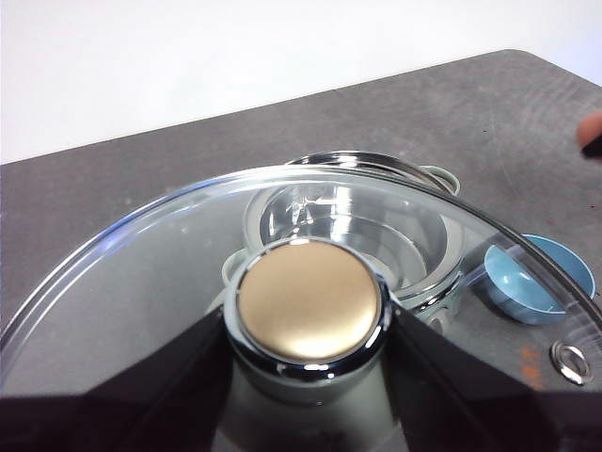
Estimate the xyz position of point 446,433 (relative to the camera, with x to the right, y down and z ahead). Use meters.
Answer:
(0.027, 0.040, 0.083)

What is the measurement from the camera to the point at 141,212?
188 millimetres

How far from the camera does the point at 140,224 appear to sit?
18.7 cm

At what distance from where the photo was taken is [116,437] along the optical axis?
0.208 ft

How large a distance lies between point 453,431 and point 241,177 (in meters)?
0.15

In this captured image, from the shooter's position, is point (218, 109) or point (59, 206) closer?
point (59, 206)

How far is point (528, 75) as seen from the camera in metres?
0.99

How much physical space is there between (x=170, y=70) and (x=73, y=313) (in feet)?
2.36

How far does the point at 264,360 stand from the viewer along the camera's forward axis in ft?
0.30

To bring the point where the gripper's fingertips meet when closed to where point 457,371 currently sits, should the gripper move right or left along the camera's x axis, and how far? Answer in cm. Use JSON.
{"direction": "right", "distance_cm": 3.0}

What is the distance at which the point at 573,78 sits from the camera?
0.97 meters

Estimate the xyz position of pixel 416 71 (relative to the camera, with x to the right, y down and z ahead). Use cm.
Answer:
(25.7, -37.0, 101.8)

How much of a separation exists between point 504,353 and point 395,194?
361 millimetres

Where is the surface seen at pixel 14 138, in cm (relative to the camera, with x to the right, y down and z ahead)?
(-51.2, -15.3, 74.7)

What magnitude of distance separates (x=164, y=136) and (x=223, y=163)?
0.530ft

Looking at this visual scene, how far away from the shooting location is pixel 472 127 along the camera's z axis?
83.2 centimetres

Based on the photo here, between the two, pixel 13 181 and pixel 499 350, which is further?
pixel 13 181

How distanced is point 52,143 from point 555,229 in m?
0.86

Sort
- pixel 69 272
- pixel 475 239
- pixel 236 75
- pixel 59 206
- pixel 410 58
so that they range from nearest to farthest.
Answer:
1. pixel 69 272
2. pixel 475 239
3. pixel 59 206
4. pixel 236 75
5. pixel 410 58

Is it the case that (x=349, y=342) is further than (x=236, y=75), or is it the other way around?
(x=236, y=75)

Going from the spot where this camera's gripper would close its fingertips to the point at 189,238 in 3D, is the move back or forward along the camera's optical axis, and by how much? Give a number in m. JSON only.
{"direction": "forward", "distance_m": 0.063}

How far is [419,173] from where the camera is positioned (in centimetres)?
50.7

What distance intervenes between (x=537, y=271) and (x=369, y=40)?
0.86 metres

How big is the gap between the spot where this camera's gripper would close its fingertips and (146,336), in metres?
0.09

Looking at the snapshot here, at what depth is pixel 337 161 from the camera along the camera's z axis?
528 millimetres

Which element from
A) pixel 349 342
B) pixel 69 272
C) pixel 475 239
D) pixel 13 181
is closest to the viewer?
pixel 349 342

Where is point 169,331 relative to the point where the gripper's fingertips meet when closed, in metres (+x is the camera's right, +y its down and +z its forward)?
(-0.060, 0.018, 0.052)
